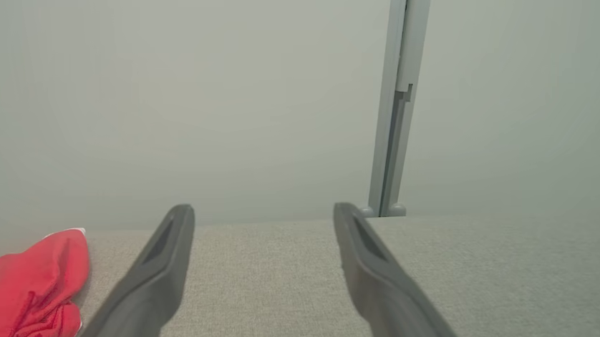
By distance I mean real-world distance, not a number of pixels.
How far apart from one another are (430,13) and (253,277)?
1.935 ft

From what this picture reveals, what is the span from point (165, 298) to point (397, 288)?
0.051m

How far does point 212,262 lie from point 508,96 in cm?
69.4

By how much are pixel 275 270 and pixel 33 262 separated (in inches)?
8.66

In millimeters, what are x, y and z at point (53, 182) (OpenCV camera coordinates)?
(-478, 26, 641)

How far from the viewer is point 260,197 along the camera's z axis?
735mm

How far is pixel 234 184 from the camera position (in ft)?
2.342

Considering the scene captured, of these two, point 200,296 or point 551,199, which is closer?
point 200,296

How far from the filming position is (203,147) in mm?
677

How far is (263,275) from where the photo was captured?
33.5 cm

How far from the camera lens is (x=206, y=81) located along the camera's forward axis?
0.640 m

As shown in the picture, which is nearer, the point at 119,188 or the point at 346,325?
the point at 346,325

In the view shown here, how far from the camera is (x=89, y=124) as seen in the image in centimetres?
62.2

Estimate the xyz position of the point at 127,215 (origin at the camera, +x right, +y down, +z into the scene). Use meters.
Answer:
(-0.354, 0.097, 0.691)

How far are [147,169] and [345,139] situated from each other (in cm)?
39.8

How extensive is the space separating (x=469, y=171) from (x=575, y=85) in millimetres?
268

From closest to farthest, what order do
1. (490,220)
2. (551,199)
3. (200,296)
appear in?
1. (200,296)
2. (490,220)
3. (551,199)

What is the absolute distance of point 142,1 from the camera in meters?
0.578

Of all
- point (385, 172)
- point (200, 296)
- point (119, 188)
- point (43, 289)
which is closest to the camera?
point (43, 289)

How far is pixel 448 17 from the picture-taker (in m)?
0.686

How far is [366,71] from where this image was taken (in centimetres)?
69.1

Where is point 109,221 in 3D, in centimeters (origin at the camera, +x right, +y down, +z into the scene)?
(-39.0, 10.8, 68.5)

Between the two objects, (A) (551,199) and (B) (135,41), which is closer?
(B) (135,41)
